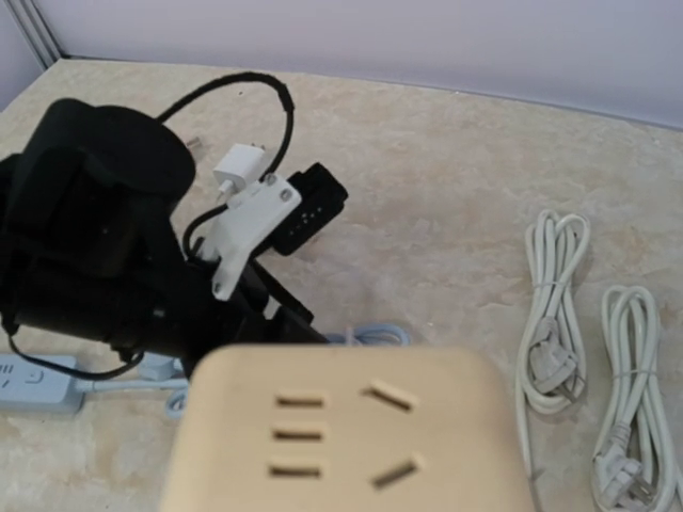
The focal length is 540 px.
(1) Tell me how far into the scene the surface at column 252, row 261 sits, measured from the camera. In cm, please. No need to be exact.
Solution: Looks like 36 cm.
(2) Measure the straight-line distance from the surface at column 367, row 223 to the surface at column 252, row 261. In cm, please. No need to be exact.
Solution: 17 cm or so.
(3) Please report the distance between the lens and the surface at column 492, row 239. In cm, please. No need to be exact.
Solution: Around 46 cm.
(4) i need the depth for the surface at column 227, row 248
In cm, please. No need to be exact.
Solution: Depth: 29 cm.
